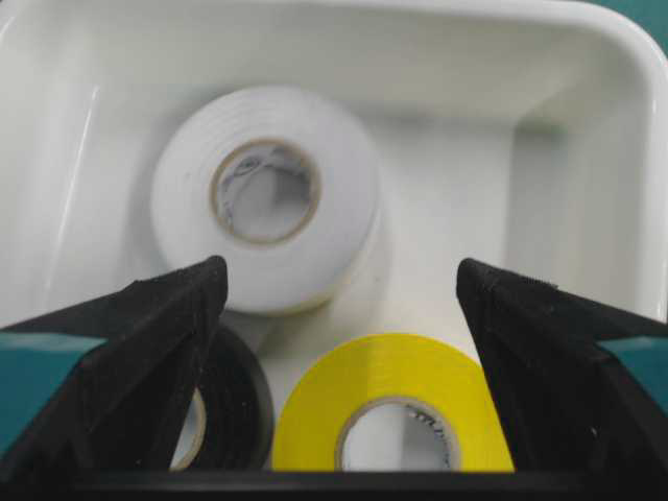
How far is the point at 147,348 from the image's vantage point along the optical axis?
0.12 metres

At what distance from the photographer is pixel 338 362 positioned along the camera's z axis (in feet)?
0.65

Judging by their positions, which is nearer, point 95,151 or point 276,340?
point 276,340

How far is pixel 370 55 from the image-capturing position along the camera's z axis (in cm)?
21.7

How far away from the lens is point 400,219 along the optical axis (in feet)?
0.75

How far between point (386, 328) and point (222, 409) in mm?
60

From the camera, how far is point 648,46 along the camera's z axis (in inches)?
7.52

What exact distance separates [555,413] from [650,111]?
0.11 m

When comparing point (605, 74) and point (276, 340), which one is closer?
point (605, 74)

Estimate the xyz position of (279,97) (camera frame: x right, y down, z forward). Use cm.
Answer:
(-1.5, -4.9, 22.0)

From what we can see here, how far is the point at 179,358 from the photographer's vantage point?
0.463ft

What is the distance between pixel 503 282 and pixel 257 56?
0.425ft

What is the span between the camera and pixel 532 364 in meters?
0.12

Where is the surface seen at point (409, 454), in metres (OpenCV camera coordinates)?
(0.027, 0.066, 0.209)

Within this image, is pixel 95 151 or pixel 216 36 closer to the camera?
pixel 216 36

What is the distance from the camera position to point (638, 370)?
9.0 centimetres

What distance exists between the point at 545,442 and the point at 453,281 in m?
0.10

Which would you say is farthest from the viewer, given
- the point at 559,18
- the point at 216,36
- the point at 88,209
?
the point at 88,209

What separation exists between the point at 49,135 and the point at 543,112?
0.565 ft

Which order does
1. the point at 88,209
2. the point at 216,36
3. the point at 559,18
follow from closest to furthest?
the point at 559,18
the point at 216,36
the point at 88,209

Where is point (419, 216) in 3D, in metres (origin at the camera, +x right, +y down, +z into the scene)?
(0.033, -0.010, 0.228)

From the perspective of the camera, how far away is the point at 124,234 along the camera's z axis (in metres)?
0.24

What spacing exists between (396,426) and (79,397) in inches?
5.34
